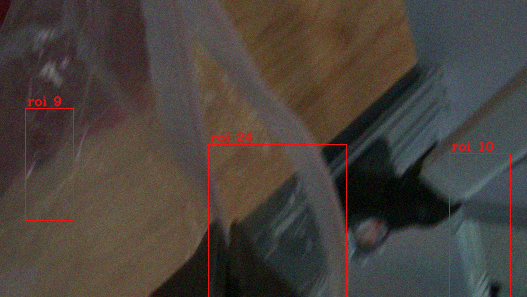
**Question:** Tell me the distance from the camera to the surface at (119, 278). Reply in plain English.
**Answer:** I'd say 34.4cm.

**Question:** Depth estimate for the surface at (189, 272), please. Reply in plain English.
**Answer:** Maybe 9.4cm.

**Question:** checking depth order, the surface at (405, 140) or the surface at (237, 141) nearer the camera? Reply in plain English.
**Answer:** Looks like the surface at (237, 141).

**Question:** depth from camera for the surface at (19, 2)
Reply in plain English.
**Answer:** About 25.2cm.

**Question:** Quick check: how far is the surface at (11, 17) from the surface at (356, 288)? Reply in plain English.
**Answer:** It's about 53.3cm.

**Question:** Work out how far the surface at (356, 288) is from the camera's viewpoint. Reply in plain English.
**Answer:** It's roughly 58.6cm from the lens.

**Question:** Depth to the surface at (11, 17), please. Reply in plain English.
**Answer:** Roughly 24.9cm.

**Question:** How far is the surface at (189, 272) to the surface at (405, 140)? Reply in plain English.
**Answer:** It's about 62.1cm.

